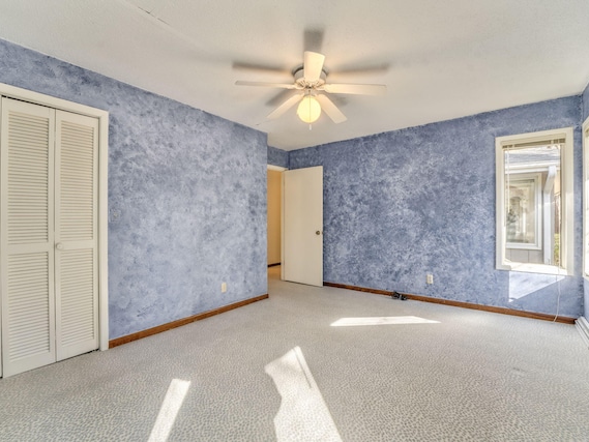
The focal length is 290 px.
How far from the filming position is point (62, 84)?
2.35 meters

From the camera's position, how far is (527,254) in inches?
152

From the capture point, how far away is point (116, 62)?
236 cm

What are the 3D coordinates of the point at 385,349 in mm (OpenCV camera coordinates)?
(805, 1132, 2560)

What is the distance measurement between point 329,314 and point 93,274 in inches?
97.3

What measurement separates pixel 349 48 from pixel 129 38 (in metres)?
1.56

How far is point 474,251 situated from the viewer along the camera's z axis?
3.63m

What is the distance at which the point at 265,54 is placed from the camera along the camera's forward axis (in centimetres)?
222

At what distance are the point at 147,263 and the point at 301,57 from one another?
2.34 metres

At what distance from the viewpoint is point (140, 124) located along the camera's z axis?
9.29 ft

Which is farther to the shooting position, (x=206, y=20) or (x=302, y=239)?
(x=302, y=239)

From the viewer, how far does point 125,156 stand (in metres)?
2.72

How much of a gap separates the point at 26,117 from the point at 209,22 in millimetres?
1570

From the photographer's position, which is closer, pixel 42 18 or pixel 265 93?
pixel 42 18

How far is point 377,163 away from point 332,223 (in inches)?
47.5

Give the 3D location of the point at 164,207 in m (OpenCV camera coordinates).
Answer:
(-1.35, -0.14, 3.02)

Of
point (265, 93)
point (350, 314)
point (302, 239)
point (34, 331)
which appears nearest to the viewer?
point (34, 331)

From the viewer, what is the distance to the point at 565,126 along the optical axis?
3105 millimetres

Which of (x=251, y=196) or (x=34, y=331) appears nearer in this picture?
(x=34, y=331)

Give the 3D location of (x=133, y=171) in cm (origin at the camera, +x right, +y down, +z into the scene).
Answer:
(-153, -47, 278)

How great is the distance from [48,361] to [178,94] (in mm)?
2589

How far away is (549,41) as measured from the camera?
207 cm

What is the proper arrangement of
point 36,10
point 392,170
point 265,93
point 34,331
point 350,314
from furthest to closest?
point 392,170 → point 350,314 → point 265,93 → point 34,331 → point 36,10
